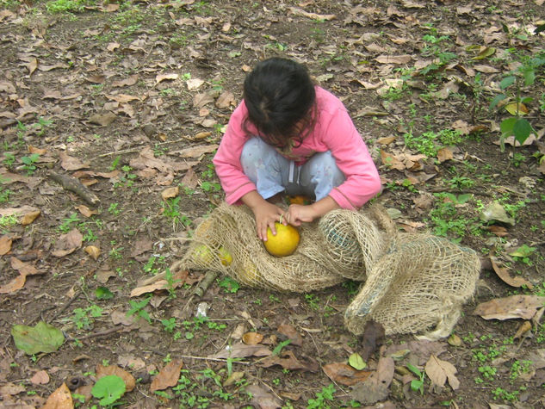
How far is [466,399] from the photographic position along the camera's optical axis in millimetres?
2227

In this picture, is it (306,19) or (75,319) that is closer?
(75,319)

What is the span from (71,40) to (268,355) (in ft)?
14.3

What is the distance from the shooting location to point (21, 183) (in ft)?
11.6

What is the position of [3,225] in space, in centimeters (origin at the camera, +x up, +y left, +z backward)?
(-13, 168, -317)

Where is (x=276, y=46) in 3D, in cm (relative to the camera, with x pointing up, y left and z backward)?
(160, -4, -516)

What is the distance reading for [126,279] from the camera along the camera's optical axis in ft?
9.43

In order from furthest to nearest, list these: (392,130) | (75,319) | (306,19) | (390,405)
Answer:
(306,19)
(392,130)
(75,319)
(390,405)

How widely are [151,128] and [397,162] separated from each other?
1942mm

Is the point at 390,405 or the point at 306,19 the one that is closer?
the point at 390,405

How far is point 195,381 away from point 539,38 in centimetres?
467

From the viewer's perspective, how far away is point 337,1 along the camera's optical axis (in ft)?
19.4

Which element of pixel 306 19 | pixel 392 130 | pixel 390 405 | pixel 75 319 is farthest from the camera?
pixel 306 19

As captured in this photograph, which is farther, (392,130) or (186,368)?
(392,130)

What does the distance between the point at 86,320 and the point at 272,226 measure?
107 centimetres

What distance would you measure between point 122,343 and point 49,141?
7.01 feet

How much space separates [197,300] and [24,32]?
4.26m

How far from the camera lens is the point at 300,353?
2436mm

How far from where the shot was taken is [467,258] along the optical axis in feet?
8.53

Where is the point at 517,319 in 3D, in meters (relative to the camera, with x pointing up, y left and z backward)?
(-0.57, -1.23, -2.55)

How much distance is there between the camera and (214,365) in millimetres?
2406

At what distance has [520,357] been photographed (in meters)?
2.37

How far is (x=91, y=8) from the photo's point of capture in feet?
19.4
